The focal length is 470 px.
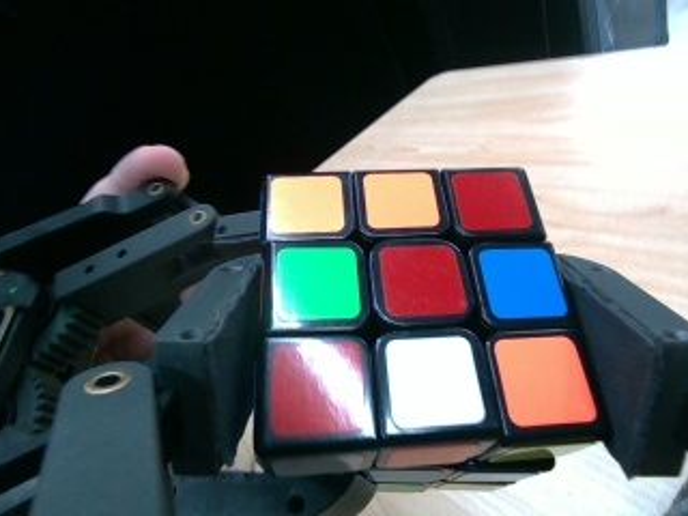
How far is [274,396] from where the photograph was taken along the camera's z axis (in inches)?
2.95

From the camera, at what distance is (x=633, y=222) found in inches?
10.86

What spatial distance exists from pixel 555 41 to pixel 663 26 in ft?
2.06

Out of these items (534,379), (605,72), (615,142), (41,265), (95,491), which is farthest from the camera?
(605,72)

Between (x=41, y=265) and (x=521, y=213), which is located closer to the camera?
(x=521, y=213)

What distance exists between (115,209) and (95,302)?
0.03 m

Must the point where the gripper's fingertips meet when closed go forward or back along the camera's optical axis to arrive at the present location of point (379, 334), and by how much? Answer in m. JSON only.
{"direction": "back", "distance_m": 0.027}

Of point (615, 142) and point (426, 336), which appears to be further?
point (615, 142)

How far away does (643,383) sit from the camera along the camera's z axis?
0.07m

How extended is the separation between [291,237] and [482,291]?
39mm

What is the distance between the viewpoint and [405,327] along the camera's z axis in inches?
3.27

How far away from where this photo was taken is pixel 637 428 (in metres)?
0.07

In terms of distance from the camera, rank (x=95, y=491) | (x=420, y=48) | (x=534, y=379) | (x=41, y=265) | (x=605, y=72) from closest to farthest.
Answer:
1. (x=95, y=491)
2. (x=534, y=379)
3. (x=41, y=265)
4. (x=605, y=72)
5. (x=420, y=48)

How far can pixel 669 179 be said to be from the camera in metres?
0.29

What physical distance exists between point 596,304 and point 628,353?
1.1 cm

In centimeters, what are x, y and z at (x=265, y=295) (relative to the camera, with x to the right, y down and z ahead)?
(-1.4, 0.7, 8.6)

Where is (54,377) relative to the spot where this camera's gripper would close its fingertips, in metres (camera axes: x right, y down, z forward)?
(-0.092, 0.026, 0.017)

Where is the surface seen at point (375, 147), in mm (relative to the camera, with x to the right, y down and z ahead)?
(37, -128, 539)

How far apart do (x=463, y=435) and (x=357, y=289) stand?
1.22 inches

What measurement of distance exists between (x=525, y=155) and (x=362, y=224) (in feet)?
1.11

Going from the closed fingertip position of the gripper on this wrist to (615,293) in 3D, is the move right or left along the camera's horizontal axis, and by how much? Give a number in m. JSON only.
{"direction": "right", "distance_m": 0.032}

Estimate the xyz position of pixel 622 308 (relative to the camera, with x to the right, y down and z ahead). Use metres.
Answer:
(0.045, 0.008, 0.073)

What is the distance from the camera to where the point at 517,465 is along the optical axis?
0.277 ft

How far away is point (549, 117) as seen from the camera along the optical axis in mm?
422

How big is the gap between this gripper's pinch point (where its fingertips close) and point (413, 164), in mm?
369

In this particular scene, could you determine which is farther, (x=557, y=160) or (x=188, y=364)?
(x=557, y=160)

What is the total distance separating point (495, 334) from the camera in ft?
0.27
